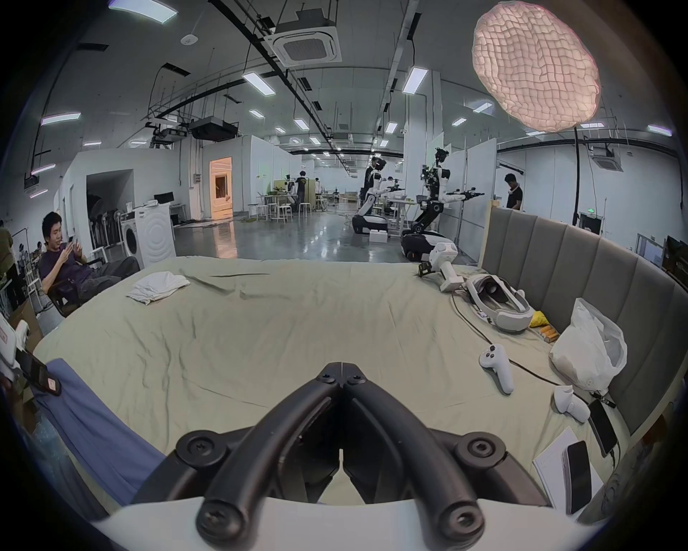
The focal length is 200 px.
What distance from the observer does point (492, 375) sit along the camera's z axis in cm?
33.9

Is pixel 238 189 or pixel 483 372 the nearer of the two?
pixel 483 372

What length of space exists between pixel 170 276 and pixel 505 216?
1524mm

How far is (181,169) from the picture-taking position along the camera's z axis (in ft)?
16.186

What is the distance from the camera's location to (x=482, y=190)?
2215mm

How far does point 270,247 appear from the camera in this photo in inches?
118.91

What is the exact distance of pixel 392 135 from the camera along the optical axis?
18.786 ft

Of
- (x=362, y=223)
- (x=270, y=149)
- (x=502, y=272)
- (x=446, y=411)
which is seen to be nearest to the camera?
(x=446, y=411)

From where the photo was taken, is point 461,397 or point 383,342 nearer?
point 461,397

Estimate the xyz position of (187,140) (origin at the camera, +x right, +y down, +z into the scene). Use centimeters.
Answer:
(-544.7, -470.3, 457.2)

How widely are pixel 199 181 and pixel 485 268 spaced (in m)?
8.366

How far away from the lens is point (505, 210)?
0.738 meters

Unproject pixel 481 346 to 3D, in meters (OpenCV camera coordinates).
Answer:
(0.356, 0.183, 0.429)

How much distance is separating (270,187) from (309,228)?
139.34 inches

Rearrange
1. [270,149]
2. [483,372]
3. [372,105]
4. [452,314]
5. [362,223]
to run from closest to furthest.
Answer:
[483,372] < [452,314] < [362,223] < [372,105] < [270,149]

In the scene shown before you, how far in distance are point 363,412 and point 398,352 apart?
40.0 centimetres

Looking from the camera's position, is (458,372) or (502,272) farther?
(502,272)

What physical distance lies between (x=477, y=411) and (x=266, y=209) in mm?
6250

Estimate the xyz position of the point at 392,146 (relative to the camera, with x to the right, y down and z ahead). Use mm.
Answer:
(1652, -4399, 5908)

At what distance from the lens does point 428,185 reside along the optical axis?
239.1 centimetres

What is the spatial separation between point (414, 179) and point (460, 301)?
5501mm

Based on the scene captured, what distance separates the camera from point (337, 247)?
3.033 meters

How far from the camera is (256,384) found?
32.6 cm
